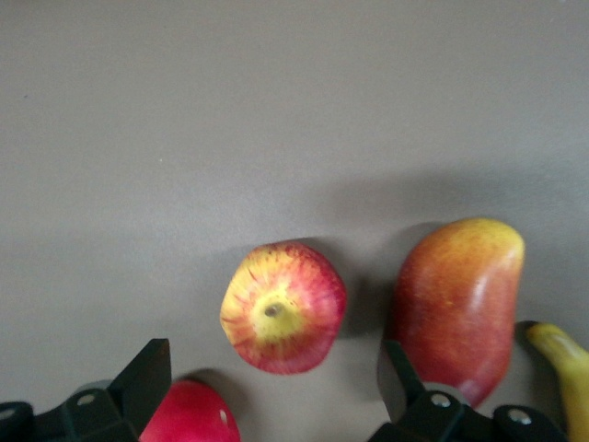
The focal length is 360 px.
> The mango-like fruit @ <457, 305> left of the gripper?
No.
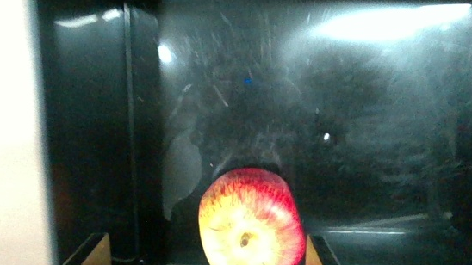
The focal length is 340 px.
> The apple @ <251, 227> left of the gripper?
No.
